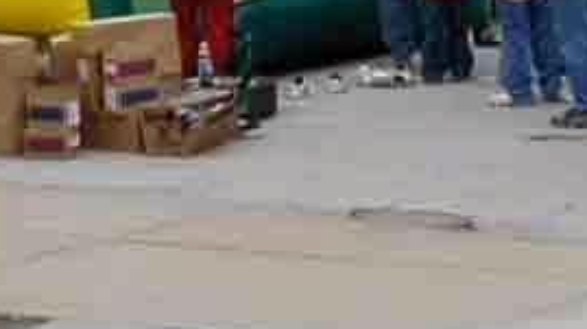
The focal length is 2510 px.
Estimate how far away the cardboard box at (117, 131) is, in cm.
1379.7
